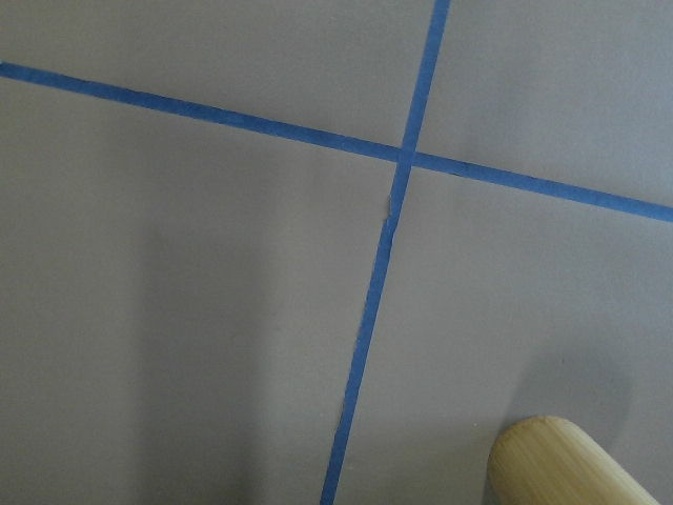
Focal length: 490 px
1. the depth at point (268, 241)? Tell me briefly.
The range from the camera to point (268, 241) is 13.4 in.
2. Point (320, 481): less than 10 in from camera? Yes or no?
no
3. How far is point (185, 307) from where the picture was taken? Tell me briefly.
The depth of point (185, 307) is 13.6 in.
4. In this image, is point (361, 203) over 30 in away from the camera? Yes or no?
no
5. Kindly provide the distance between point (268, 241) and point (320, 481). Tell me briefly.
The direct distance between point (268, 241) and point (320, 481) works out to 7.2 in.
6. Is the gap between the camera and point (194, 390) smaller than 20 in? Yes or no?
yes
